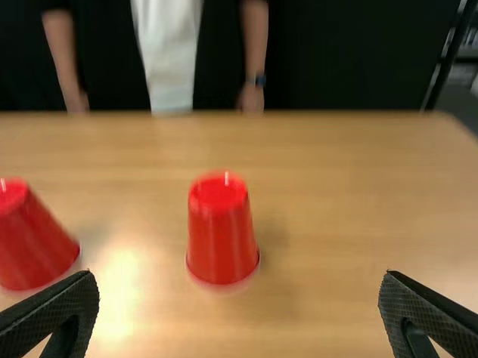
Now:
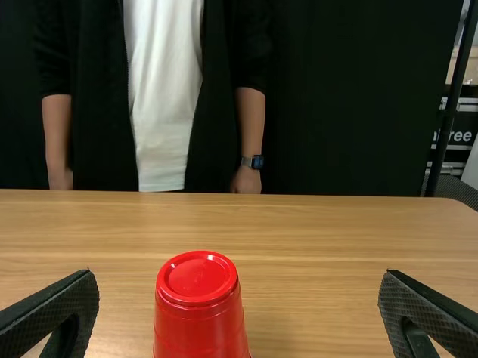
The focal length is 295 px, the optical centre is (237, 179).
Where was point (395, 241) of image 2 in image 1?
[381, 157]
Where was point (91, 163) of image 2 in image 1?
[103, 86]
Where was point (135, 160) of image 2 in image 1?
[145, 81]
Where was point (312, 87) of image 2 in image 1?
out of view
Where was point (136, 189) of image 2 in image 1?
[148, 108]
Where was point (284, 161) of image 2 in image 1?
[288, 77]
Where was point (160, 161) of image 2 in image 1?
[169, 82]
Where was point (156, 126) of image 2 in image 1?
[162, 47]
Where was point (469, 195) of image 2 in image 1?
[473, 105]
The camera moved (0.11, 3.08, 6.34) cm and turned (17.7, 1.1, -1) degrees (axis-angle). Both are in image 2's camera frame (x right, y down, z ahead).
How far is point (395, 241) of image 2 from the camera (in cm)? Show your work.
Same point in image 1: (381, 157)
Lens distortion: small
Corrected for the turn = (381, 157) rotated by (-17.7, -1.1, 1) degrees = (377, 252)
Parallax in x = 377 − 395 = -18 px
Pixels from centre = 377 − 237 = 140 px
Depth = (focal length × move right − pixels from centre × move ahead) / parallax = (295 × 0.11 − 140 × 6.34) / (-18) = (32.45 − 887.6) / (-18) = -855.15 / (-18) = 47.5 cm
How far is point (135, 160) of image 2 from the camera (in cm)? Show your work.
Same point in image 1: (145, 81)
Lens distortion: small
Corrected for the turn = (145, 81) rotated by (-17.7, -1.1, 1) degrees = (145, 174)
Parallax in y = 174 − 160 = 14 px
Pixels from centre = 174 − 179 = -5 px
Depth = (focal length × move down − pixels from centre × move ahead) / parallax = (295 × 3.08 − (-5) × 6.34) / 14 = (908.6 − (-31.7)) / 14 = 940.3 / 14 = 67.2 cm
